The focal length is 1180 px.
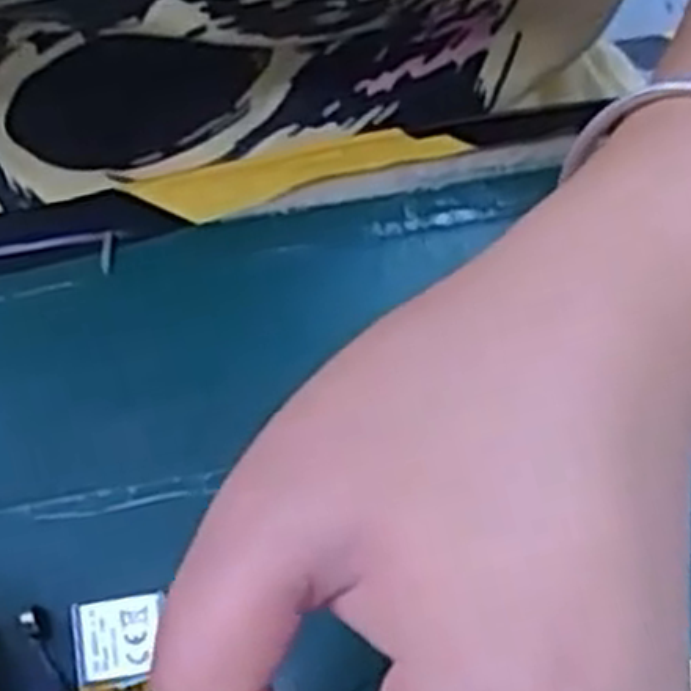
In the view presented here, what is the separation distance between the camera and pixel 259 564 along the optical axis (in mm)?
176

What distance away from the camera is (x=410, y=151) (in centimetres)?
31.4

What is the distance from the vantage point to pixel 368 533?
6.56 inches

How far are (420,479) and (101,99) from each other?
0.687ft

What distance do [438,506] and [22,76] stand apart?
0.698 ft

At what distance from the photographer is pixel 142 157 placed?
0.359m

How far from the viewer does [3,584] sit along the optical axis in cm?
28.0

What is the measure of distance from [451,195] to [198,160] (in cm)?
9.0

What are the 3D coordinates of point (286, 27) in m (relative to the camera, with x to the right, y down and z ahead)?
(-0.014, -0.080, 0.304)

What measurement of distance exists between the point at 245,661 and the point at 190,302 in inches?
5.60

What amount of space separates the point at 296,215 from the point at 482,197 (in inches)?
1.91

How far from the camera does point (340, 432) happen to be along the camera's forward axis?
0.179 metres

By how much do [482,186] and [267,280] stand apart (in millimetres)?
61

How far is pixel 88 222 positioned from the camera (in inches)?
12.24

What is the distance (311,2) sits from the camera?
29.5 cm

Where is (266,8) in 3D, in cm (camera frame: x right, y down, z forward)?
(-1.9, -8.2, 29.7)

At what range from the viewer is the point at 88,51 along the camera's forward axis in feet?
1.063

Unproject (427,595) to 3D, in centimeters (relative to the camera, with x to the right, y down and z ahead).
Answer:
(1.1, 3.4, 15.9)
